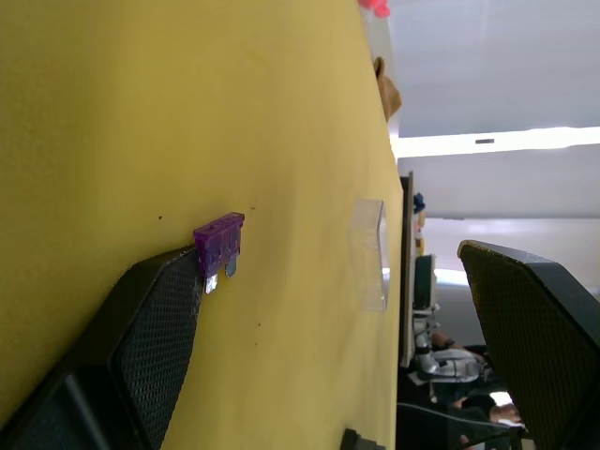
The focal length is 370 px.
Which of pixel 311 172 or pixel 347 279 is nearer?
pixel 311 172

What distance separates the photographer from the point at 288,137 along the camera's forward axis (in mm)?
157

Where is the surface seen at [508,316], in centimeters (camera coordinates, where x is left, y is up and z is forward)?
(-4.3, -1.9, 7.5)

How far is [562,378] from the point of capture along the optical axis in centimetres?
6.0

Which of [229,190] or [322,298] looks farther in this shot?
[322,298]

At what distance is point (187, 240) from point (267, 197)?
5.0cm

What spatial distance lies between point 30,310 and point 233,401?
0.069 m

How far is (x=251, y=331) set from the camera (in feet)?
0.404

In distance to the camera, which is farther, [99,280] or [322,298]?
[322,298]

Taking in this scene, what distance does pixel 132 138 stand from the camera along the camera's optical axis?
0.249ft

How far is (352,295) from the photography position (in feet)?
0.930

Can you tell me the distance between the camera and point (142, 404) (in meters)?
0.062

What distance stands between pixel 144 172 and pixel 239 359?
6.5cm

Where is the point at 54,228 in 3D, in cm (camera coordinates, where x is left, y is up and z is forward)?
(4.0, -0.1, 6.0)

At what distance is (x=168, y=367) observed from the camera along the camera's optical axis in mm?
71

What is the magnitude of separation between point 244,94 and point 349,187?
0.511 feet

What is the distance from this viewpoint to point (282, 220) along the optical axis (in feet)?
0.492

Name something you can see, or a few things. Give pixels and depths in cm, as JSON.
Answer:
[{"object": "tiny purple blade fuse", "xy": [218, 245], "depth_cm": 9.7}]
